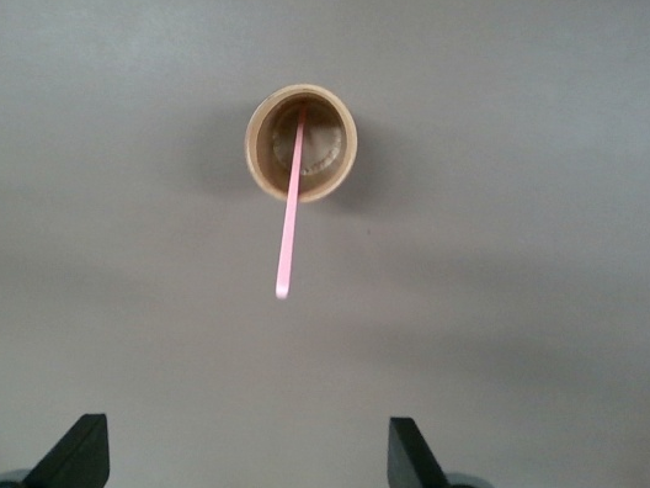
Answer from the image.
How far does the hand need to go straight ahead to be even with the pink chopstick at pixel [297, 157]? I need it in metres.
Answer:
0.209 m
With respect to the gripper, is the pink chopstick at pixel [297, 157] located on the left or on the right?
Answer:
right
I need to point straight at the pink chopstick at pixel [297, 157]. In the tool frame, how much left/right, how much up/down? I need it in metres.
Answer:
right by 0.022 m; up by 0.110 m
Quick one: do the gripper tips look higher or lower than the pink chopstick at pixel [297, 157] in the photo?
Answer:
lower
